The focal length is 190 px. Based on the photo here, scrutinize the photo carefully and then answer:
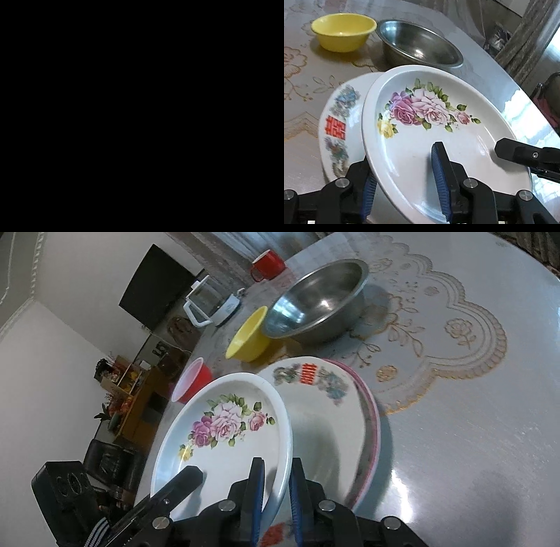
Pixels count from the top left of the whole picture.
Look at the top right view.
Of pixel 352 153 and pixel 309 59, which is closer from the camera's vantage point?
pixel 352 153

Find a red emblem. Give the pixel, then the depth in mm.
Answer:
[338,126], 150 mm

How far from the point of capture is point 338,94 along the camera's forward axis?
0.565ft

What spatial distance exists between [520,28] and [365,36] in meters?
2.40

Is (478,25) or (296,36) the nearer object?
(296,36)

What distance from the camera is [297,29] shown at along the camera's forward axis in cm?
29.4

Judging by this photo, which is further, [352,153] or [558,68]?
[558,68]

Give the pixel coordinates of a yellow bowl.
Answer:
(344,31)

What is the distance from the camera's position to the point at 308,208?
6.0 centimetres

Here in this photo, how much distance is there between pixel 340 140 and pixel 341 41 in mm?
185

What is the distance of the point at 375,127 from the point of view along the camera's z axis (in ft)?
0.36

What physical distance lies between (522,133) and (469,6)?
6.022 ft

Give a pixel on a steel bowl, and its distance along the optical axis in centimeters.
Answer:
[420,43], 38.0 centimeters

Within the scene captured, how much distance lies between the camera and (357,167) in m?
0.09

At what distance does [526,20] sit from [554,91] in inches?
39.13

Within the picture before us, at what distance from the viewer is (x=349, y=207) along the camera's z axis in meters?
0.07

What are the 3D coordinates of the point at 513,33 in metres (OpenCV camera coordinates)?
(1.351, -1.104, 2.308)

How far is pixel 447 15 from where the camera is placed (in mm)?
1720

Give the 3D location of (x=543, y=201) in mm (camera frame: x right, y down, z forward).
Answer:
(210, 156, 244)

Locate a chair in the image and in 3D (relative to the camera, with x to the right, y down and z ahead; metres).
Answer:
[557,98], at (1.425, -0.108, 1.573)

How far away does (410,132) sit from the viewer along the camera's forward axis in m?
0.15
